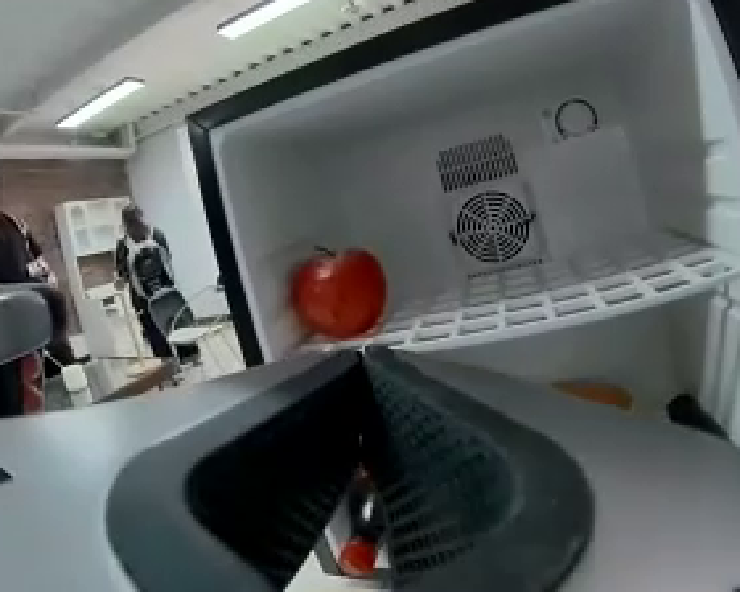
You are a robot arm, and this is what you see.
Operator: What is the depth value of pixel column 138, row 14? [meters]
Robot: 2.104 meters
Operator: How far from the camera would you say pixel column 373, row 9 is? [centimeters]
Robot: 308.4 centimeters
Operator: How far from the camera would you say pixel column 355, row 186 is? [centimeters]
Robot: 47.1 centimeters
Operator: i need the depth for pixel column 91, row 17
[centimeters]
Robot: 201.6 centimeters
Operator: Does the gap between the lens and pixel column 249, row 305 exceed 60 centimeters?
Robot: no
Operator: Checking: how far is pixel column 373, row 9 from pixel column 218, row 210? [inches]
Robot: 150.0 inches
